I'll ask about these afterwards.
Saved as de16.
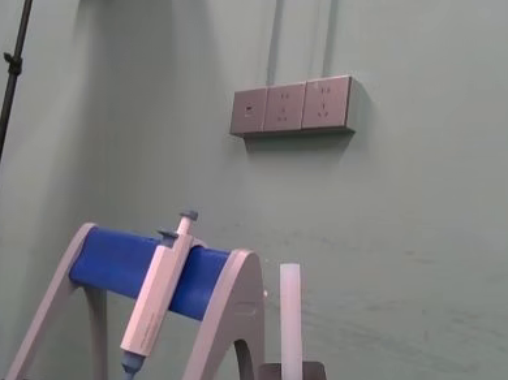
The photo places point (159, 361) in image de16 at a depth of one thousand seventy-three millimetres.
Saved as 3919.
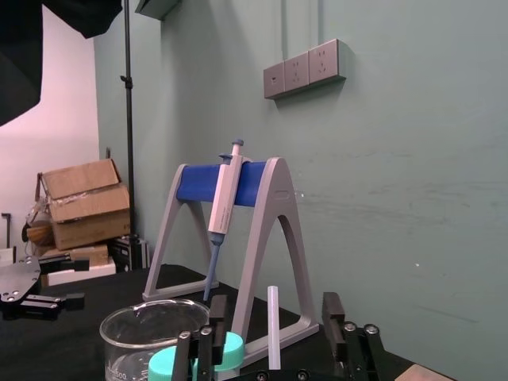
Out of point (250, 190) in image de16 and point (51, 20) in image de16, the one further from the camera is point (51, 20) in image de16.
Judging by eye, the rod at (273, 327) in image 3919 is one hundred eighty-nine millimetres from the camera.
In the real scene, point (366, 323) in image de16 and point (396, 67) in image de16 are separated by four hundred six millimetres, point to point.
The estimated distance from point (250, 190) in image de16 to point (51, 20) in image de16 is one thousand one hundred thirty-five millimetres.
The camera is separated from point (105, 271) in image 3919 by one thousand six hundred thirty-eight millimetres.
